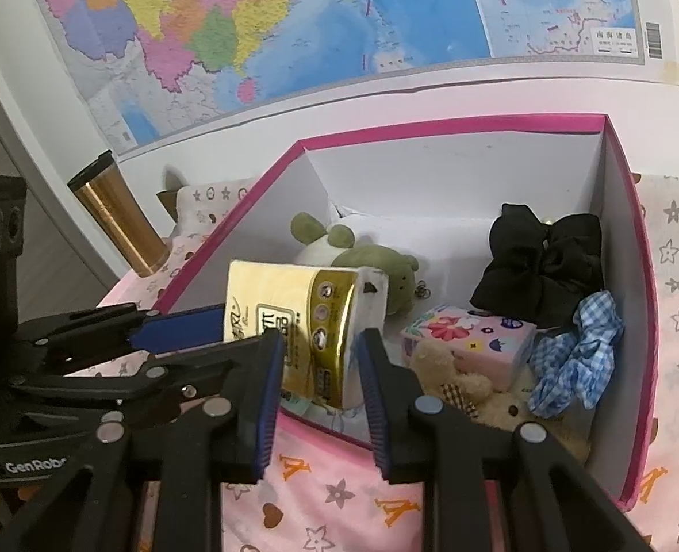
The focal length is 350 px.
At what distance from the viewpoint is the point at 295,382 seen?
0.425 feet

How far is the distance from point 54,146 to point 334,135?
1.155m

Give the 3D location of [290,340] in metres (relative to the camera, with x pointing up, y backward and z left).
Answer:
(-0.025, -0.133, 0.019)

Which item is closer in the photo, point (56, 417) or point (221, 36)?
point (56, 417)

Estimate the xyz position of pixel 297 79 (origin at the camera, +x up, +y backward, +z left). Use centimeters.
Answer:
(20.3, -32.5, 4.2)

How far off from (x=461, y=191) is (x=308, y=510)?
0.283 metres

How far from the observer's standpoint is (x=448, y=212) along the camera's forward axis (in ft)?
1.067

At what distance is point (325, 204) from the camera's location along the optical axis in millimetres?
388

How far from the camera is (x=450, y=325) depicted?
0.209 meters

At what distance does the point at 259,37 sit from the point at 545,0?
27.7cm

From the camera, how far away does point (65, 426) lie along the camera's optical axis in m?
0.075

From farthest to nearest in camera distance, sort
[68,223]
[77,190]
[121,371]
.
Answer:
[68,223], [77,190], [121,371]

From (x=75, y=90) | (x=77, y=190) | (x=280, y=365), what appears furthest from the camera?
(x=75, y=90)

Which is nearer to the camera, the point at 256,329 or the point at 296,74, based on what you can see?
the point at 256,329

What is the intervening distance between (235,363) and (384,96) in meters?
0.276

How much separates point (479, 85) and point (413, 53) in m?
0.063

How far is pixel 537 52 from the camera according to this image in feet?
0.654

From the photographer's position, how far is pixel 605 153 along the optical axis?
19.5 cm

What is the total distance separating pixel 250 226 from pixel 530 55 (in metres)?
0.279

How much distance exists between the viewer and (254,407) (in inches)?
3.13

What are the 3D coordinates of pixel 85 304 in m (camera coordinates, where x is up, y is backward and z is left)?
(-0.143, -1.247, 1.090)

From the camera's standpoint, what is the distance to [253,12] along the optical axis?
0.910 feet

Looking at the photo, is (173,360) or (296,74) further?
(296,74)
